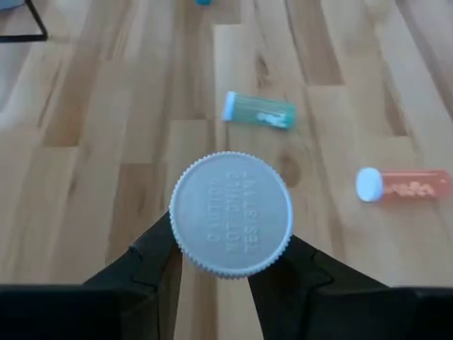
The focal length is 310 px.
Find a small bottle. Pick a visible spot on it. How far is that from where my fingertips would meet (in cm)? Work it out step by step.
Where the fingertips would meet: at (218, 226), depth ≈ 11.0 cm
Small bottle: at (427, 183), depth ≈ 24.4 cm
Forward = object depth - fingertip depth = 24.4 - 11.0 = 13.4 cm
Right of the fingertips ≈ 18.2 cm
Down from the fingertips ≈ -1.0 cm
Total distance = √(forward² + right² + down²) = √(13.4² + 18.2² + (-1.0)²) = 22.6 cm
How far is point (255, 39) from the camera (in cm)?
35.1
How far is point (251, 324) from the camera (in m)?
0.214
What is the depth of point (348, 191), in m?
0.256
